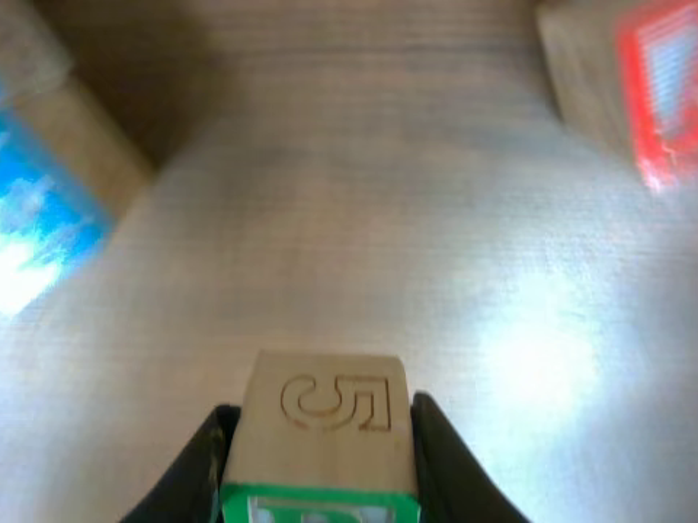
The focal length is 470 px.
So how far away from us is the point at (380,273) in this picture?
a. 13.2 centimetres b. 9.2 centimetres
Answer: a. 13.2 centimetres
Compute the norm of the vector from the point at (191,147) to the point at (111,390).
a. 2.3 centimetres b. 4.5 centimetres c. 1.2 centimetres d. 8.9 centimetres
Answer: d. 8.9 centimetres
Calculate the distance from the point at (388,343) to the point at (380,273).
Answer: 2.5 centimetres
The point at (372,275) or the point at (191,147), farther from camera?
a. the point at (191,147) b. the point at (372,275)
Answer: b. the point at (372,275)
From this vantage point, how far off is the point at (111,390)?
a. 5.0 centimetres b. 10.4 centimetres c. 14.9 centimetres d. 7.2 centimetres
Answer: c. 14.9 centimetres
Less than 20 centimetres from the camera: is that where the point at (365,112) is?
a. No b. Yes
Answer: b. Yes
